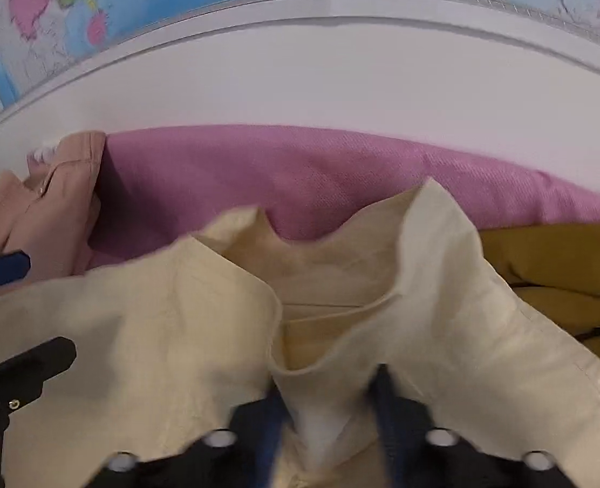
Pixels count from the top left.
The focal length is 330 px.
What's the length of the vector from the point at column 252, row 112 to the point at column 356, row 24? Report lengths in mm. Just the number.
107

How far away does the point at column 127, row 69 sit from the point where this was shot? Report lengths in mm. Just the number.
255

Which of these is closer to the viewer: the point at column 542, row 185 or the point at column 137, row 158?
point at column 542, row 185

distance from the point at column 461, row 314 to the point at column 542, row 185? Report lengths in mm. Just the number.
119

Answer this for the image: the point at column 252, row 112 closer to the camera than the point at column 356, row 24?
no

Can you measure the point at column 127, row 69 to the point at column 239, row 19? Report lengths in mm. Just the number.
138

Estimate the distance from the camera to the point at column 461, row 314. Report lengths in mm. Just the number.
122

